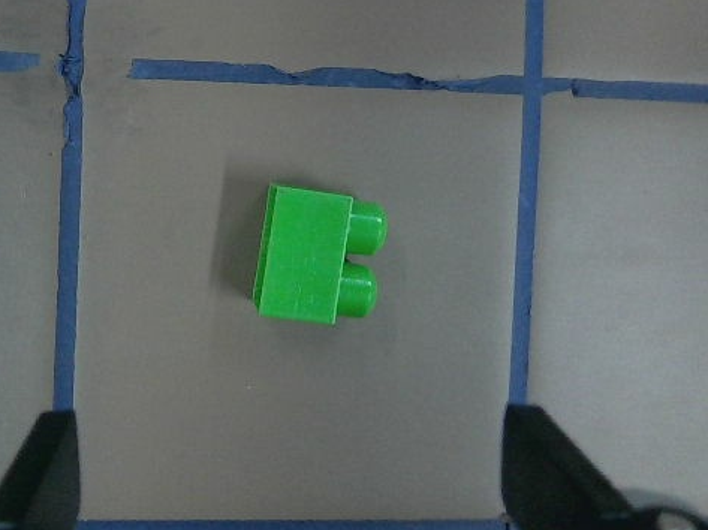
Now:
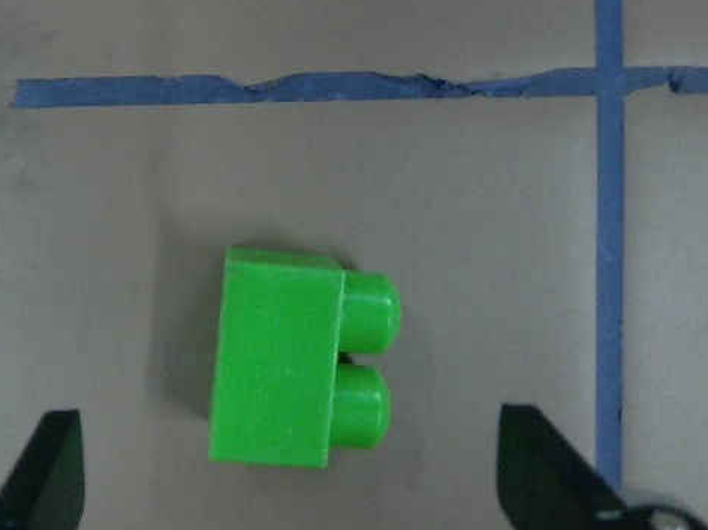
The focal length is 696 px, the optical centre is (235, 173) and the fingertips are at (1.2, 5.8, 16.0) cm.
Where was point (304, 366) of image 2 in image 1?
[322, 257]
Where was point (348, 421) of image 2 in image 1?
[348, 297]
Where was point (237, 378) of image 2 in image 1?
[278, 261]
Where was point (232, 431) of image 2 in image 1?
[274, 296]
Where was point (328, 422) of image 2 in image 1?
[337, 296]
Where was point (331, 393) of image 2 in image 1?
[340, 276]
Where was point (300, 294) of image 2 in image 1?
[322, 210]
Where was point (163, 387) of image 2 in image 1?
[222, 273]
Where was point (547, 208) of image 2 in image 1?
[486, 169]
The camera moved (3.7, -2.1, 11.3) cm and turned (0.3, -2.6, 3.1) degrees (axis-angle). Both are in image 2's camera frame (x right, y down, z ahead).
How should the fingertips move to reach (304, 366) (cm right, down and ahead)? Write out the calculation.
Same point in image 1: (322, 257)
Lens distortion: small
With the camera's turn undone = (322, 257) rotated by (-0.3, 2.6, -3.1) degrees = (359, 256)
Disparity in y = 256 - 366 = -110 px
Pixels from centre = 256 - 173 = 83 px
Depth = (focal length × move down - pixels from centre × move ahead) / disparity = (696 × (-2.1) - 83 × 11.3) / (-110) = (-1461.6 - 937.9) / (-110) = -2399.5 / (-110) = 21.8 cm
Right of the camera = (x - centre x) × depth / focal length = (304 - 235) × 21.8 / 696 = 2.2 cm
Down from the camera = (y - centre y) × depth / focal length = (366 - 173) × 21.8 / 696 = 6.0 cm
Offset = (right, down, depth) - fingertips = (2.2, 6.0, 21.8) - (1.2, 5.8, 16.0) = (1.0, 0.2, 5.8) cm
Between the fingers? no
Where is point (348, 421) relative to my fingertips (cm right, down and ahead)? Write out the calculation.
Same point in image 1: (348, 297)
Lens distortion: small
With the camera's turn undone = (348, 297) rotated by (-0.3, 2.6, -3.1) degrees = (388, 295)
Disparity in y = 295 - 421 = -126 px
Pixels from centre = 295 - 173 = 122 px
Depth = (focal length × move down - pixels from centre × move ahead) / disparity = (696 × (-2.1) - 122 × 11.3) / (-126) = (-1461.6 - 1378.6) / (-126) = -2840.2 / (-126) = 22.5 cm
Right of the camera = (x - centre x) × depth / focal length = (348 - 235) × 22.5 / 696 = 3.7 cm
Down from the camera = (y - centre y) × depth / focal length = (421 - 173) × 22.5 / 696 = 8.0 cm
Offset = (right, down, depth) - fingertips = (3.7, 8.0, 22.5) - (1.2, 5.8, 16.0) = (2.5, 2.2, 6.5) cm
Between the fingers? no
